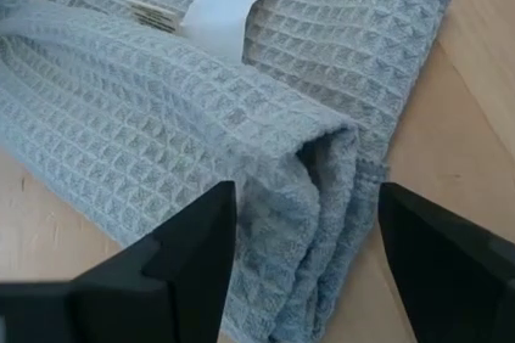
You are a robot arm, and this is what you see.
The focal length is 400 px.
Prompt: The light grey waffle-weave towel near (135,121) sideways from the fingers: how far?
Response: 6.5 centimeters left.

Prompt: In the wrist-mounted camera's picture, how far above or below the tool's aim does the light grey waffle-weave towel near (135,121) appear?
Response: 0.8 centimeters up.

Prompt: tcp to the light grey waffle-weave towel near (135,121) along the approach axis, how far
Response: 5.1 centimeters.

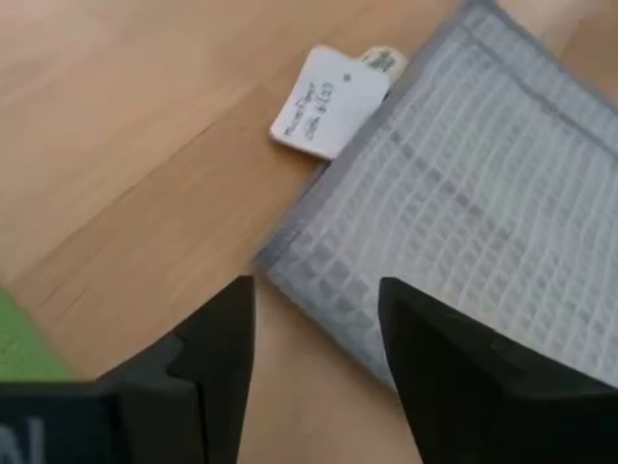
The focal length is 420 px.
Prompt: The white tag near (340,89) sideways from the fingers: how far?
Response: 1.9 centimeters right.

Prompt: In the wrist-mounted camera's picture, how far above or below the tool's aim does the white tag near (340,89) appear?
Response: 5.0 centimeters up.

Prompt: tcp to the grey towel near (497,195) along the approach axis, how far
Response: 8.3 centimeters.

